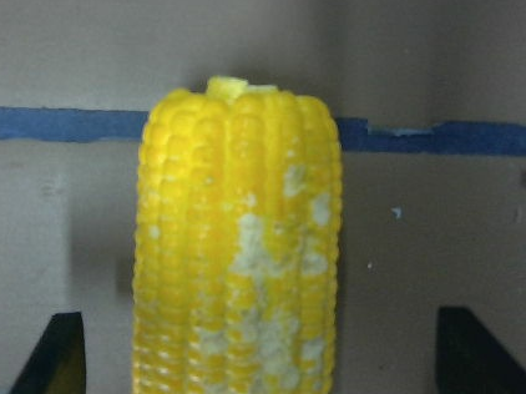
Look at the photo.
[request] which direction should the robot hand go, and how much, to face the corn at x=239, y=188 straight on
[reply] To face the corn head-on, the hand should translate 6 mm left and 44 mm up.
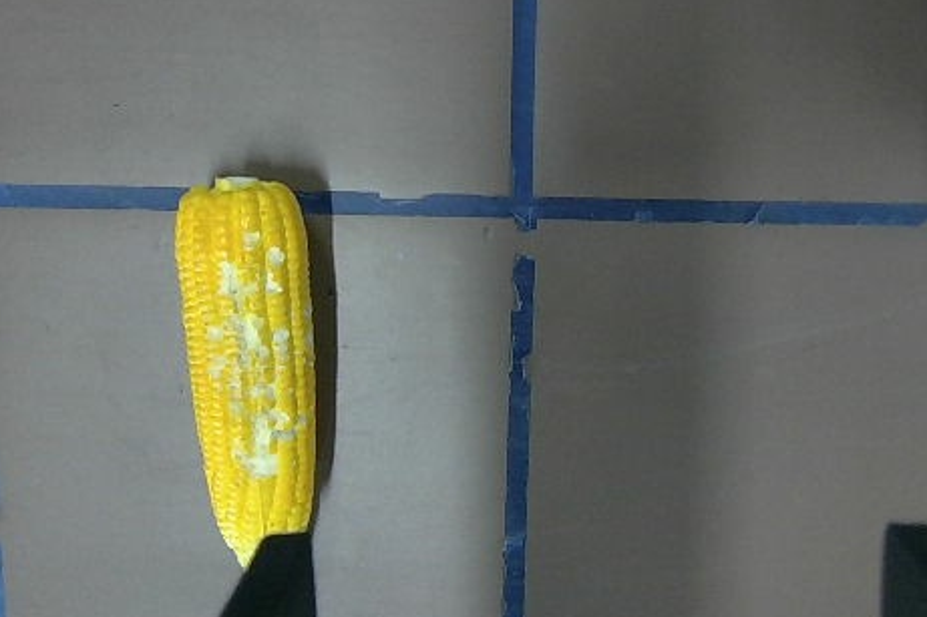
[request] which direction should the robot hand go, and how much, to face the corn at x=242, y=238 straight on
[reply] To face the corn head-on, the hand should translate 122 mm left and 26 mm up.
